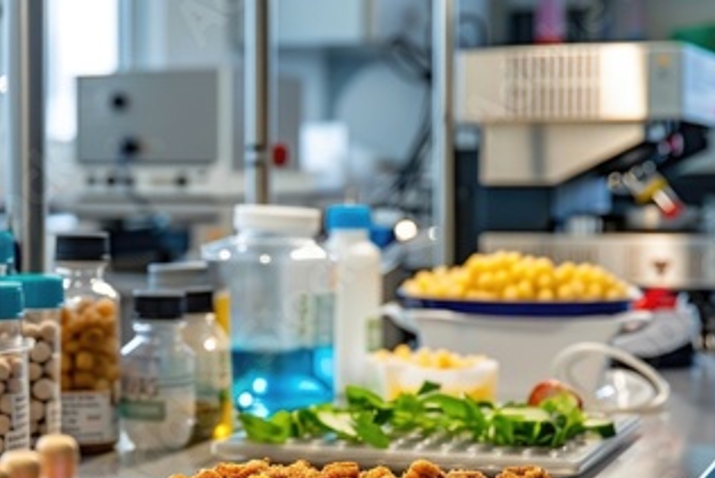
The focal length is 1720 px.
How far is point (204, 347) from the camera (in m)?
1.66
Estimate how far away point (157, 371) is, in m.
1.60
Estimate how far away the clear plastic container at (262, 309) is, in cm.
183.1
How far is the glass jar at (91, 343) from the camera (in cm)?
157.6
